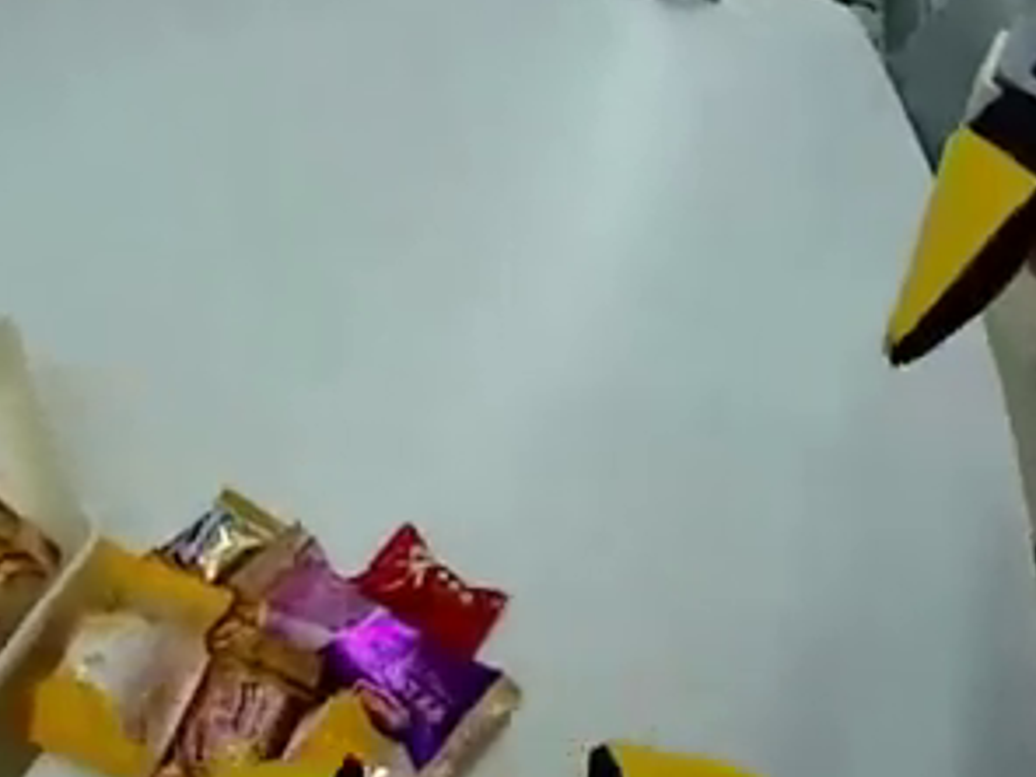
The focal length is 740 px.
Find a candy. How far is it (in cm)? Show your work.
Pixel: (404, 579)
Endpoints: (379, 553), (488, 635)
Span in pixels = sqrt((488 - 379)^2 + (635 - 553)^2) = 136 px
Actual span ≈ 4.3 cm
Distance from the camera = focal length * actual span / span in pixels = 740 * 4.3 / 136 = 23.4 cm
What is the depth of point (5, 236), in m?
0.326
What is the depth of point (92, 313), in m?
0.296
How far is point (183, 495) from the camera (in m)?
0.242
